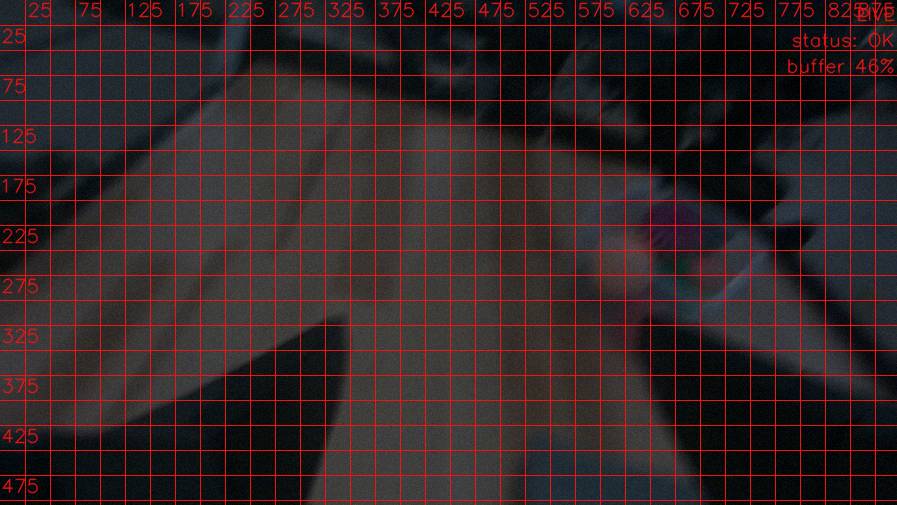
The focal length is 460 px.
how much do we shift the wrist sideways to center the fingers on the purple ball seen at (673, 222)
19.6 cm to the right
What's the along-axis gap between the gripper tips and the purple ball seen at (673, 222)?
31.0 cm
